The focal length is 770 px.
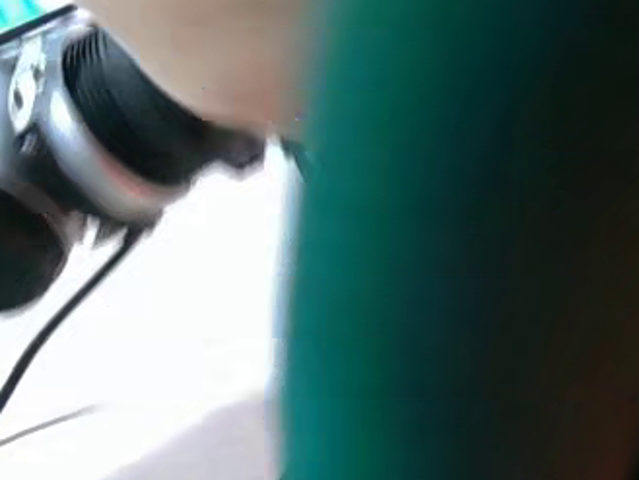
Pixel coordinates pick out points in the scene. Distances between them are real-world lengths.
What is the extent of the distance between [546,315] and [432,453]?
15 millimetres

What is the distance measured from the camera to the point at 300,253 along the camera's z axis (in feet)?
0.202

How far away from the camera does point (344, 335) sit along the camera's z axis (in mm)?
60

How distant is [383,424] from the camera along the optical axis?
0.062 m

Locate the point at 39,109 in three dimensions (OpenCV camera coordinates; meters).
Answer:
(-0.078, -0.037, 0.222)

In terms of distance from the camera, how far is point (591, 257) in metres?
0.062

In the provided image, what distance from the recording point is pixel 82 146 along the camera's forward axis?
0.219 m

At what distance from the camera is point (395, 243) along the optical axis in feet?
0.191

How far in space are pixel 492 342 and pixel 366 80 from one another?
2.4 cm

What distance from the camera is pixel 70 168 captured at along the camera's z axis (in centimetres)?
22.3

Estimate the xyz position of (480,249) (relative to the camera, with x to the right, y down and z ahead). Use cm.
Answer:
(1.3, 0.1, 6.0)

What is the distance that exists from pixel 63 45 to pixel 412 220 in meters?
0.188

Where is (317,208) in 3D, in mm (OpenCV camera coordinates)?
(0, -2, 59)

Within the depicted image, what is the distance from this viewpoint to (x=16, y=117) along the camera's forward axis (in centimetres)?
22.8

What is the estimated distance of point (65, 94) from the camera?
21.6 cm

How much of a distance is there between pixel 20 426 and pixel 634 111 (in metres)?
0.363

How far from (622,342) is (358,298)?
0.024 metres
